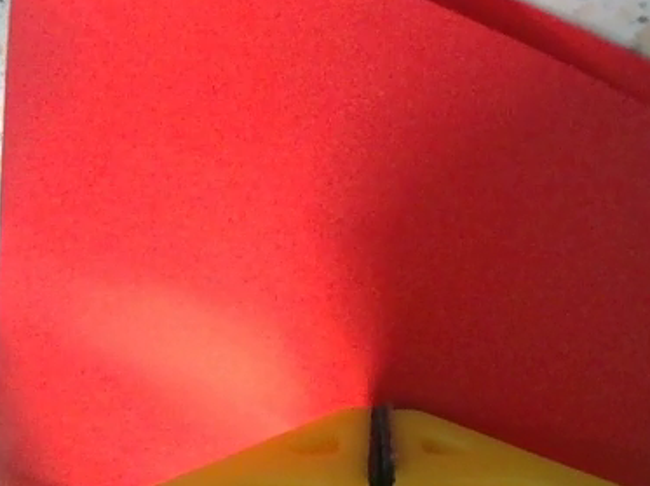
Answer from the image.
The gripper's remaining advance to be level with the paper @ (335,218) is 7mm.
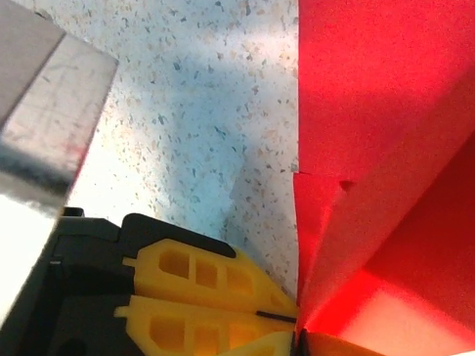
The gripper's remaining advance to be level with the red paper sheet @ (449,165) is 15mm.
